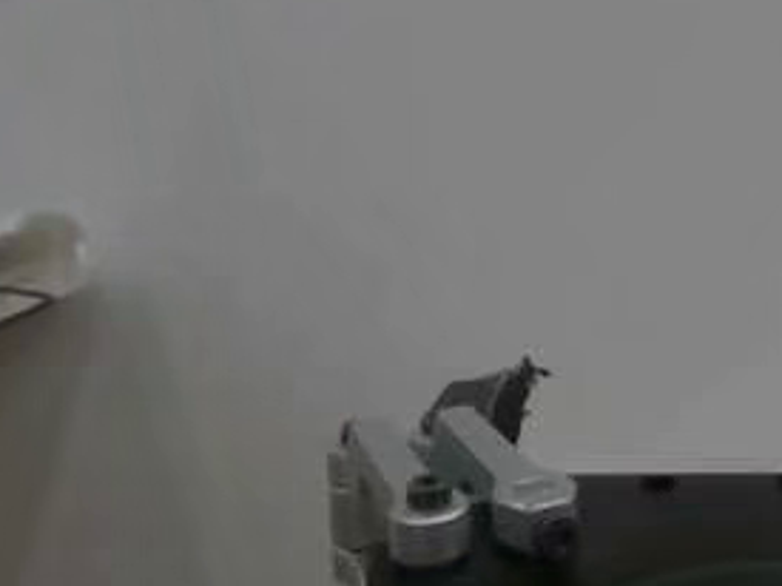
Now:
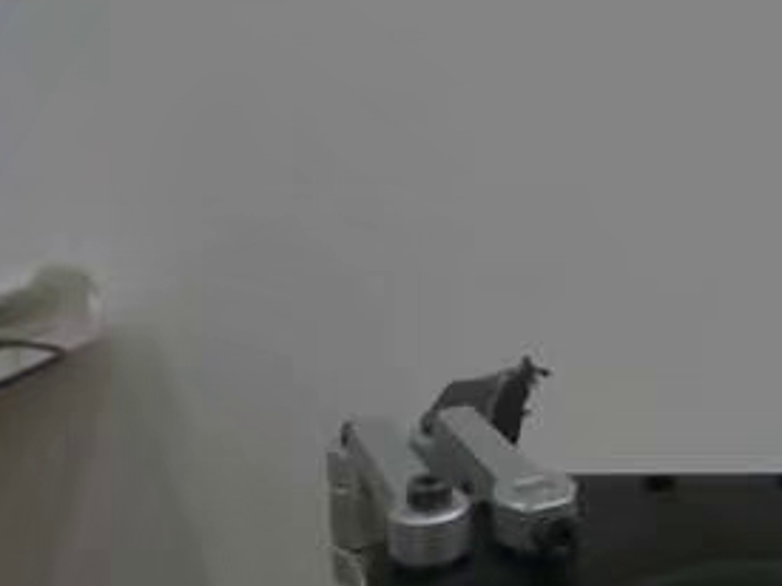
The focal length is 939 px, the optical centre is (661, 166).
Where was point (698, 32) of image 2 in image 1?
out of view
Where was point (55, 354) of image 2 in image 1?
[43, 300]
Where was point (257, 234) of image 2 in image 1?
[250, 187]
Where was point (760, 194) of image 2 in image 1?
[760, 161]
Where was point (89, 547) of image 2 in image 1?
[72, 499]
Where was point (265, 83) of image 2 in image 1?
[262, 34]
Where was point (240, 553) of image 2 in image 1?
[225, 508]
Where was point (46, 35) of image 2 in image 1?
out of view
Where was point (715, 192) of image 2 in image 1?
[715, 157]
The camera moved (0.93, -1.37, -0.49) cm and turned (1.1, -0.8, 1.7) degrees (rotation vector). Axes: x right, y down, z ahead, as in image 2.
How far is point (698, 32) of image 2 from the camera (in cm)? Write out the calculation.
Match in image 1: out of view, so can't triangulate
Estimated depth ≈ 66.9 cm
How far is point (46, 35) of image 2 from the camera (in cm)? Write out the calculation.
Match in image 1: out of view, so can't triangulate
Estimated depth ≈ 68.5 cm
